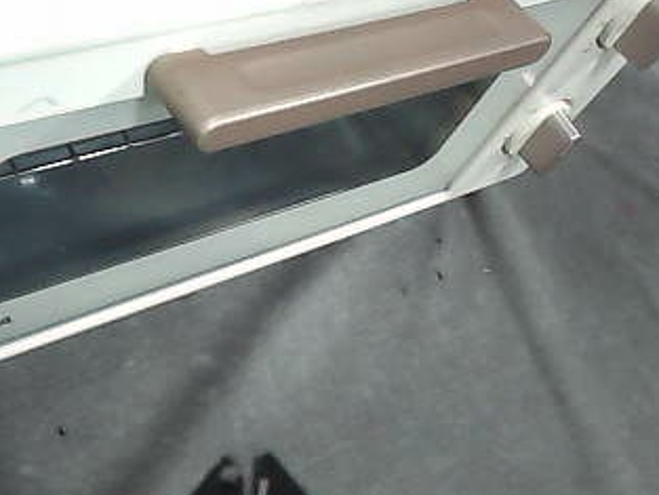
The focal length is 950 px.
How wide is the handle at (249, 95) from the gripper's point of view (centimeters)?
Around 2.4cm.
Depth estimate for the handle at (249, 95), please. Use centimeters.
Around 24.9cm.
